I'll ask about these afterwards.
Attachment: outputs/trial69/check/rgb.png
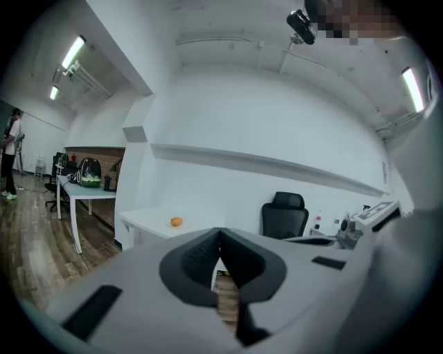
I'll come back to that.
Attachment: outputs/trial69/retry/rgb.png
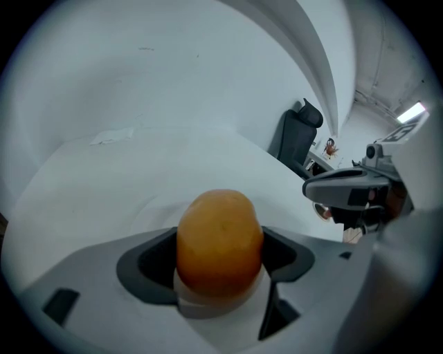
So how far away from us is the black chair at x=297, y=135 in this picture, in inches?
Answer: 29.7 inches
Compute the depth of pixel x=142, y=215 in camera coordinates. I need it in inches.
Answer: 4.4 inches
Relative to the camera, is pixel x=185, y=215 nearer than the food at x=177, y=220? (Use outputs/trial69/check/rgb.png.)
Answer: no
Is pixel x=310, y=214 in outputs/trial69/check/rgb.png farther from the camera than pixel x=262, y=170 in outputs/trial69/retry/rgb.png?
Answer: yes
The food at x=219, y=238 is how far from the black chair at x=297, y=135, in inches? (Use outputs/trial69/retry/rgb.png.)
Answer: 41.0 inches
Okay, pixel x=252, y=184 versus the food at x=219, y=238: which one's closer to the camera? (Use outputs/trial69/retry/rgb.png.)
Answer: the food at x=219, y=238
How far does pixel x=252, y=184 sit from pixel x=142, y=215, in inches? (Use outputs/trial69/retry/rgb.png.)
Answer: 8.2 inches
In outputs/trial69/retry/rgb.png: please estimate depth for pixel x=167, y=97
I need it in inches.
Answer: 11.6 inches
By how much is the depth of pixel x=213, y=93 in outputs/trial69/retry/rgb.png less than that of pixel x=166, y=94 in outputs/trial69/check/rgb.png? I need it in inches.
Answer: 31.7 inches
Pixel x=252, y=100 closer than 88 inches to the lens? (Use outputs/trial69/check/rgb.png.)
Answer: yes
